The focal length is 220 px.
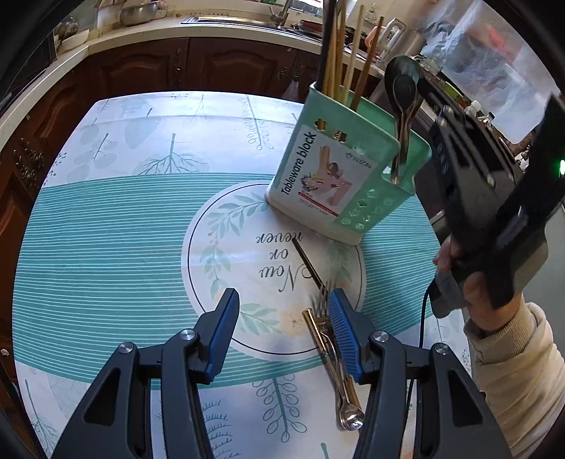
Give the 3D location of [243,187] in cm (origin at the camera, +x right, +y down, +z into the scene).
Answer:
(-4.7, -6.4, 26.1)

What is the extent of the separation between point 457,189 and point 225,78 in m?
0.799

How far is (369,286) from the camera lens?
0.249 meters

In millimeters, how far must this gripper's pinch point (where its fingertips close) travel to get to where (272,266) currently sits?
94

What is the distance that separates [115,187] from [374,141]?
0.283 meters

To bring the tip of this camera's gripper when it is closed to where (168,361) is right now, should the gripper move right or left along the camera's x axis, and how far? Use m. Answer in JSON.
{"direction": "left", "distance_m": 0.040}

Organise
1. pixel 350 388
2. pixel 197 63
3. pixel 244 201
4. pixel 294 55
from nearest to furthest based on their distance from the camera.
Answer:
pixel 350 388, pixel 244 201, pixel 197 63, pixel 294 55

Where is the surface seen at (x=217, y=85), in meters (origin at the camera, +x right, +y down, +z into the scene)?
(-0.227, -0.549, 0.611)

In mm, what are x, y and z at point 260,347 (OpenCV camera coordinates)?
(-19, 100, 182)

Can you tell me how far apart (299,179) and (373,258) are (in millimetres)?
149

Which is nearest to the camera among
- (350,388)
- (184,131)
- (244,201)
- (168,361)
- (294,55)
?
(168,361)

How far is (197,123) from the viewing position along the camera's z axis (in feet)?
0.973

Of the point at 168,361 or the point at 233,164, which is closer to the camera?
the point at 168,361

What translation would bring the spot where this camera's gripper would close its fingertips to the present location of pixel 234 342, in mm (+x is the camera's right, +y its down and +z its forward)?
(-42, 59, 47)

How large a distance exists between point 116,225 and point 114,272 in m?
0.055

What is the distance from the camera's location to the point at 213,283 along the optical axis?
0.197 m

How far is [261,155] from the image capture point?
0.298 meters

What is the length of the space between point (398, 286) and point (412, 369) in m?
0.231

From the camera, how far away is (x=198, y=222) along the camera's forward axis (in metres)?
0.221

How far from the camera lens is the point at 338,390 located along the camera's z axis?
177 millimetres

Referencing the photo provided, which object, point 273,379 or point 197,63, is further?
point 197,63

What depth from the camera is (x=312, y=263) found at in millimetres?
240

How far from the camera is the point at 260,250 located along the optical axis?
228 mm

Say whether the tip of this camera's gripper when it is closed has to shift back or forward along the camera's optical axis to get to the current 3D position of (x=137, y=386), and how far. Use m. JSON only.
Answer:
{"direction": "back", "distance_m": 0.078}

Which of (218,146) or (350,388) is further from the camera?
(218,146)

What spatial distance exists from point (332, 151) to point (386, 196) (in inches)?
2.80

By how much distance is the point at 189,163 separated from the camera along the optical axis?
0.254m
